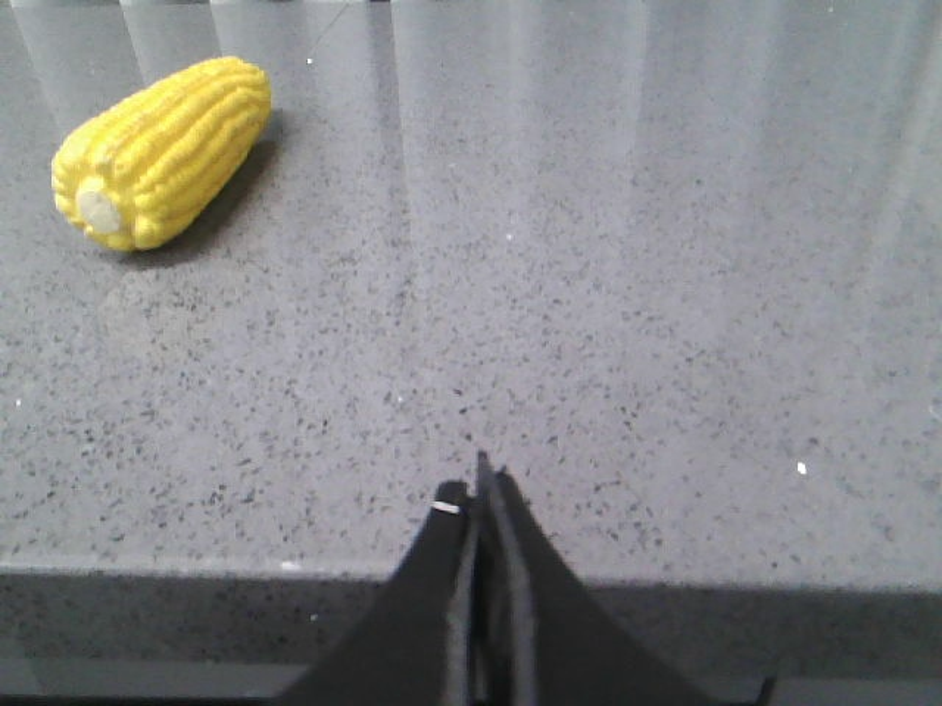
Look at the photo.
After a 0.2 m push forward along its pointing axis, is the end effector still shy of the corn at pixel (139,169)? no
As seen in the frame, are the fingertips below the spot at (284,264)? Yes.
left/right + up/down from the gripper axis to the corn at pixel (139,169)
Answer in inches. Move 4.9 in left and 1.3 in up.
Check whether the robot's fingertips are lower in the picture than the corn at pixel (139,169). Yes.
